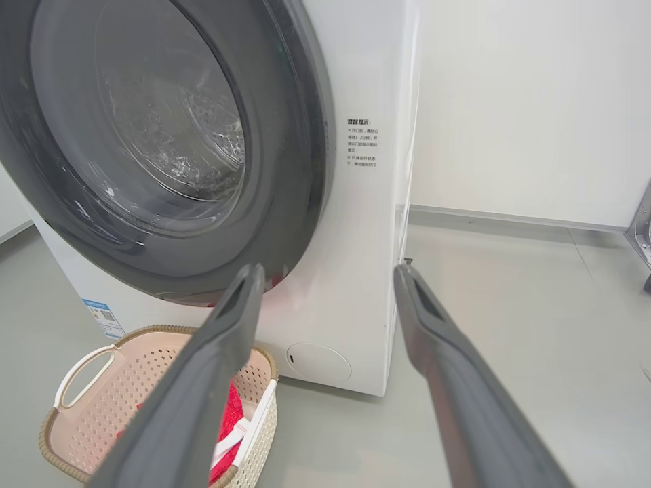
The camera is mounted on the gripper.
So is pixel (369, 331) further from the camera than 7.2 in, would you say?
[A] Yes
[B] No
[A]

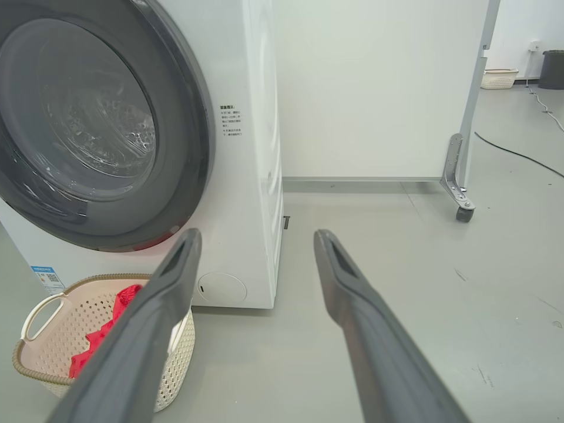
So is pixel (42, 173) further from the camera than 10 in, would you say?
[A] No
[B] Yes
[B]

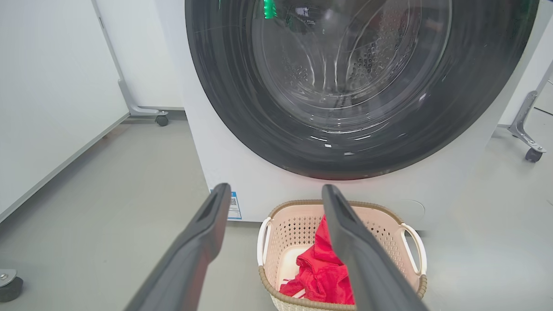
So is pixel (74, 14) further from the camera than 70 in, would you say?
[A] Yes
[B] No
[B]

